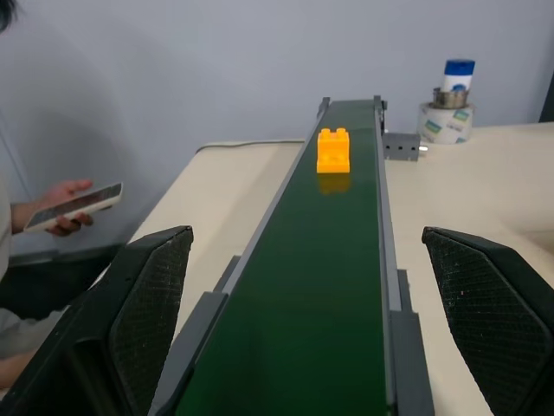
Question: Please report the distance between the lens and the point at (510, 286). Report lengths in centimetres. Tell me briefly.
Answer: Along the camera's viewing axis, the point at (510, 286) is 6.7 cm out.

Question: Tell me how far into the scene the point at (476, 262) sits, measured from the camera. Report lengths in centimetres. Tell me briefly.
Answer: Along the camera's viewing axis, the point at (476, 262) is 7.8 cm out.

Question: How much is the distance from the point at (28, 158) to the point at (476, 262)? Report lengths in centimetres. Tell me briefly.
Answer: As the crow flies, the point at (28, 158) to the point at (476, 262) is 108.5 cm.

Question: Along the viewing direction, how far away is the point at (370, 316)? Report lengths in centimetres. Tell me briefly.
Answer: The range from the camera to the point at (370, 316) is 15.6 cm.

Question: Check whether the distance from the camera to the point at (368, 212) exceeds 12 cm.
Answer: Yes.

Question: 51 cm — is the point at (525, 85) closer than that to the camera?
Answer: No.

